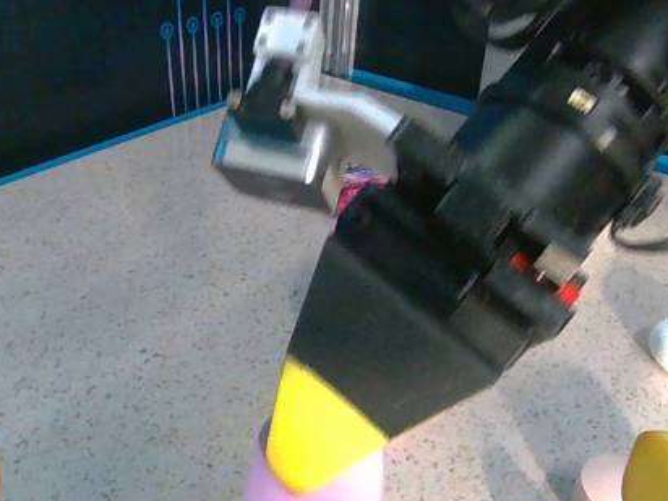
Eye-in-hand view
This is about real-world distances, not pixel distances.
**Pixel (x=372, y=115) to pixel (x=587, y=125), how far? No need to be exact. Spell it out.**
six centimetres

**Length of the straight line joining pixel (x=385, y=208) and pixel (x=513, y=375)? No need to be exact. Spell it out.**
twenty-three centimetres

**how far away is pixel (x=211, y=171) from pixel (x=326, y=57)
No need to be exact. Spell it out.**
thirty-seven centimetres

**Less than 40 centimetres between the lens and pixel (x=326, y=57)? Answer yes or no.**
no

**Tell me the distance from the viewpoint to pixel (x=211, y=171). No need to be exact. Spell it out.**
fifty-seven centimetres

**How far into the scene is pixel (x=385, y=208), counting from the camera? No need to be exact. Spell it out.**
eighteen centimetres

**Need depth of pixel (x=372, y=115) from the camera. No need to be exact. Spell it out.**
nineteen centimetres

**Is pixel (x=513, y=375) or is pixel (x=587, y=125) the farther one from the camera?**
pixel (x=513, y=375)

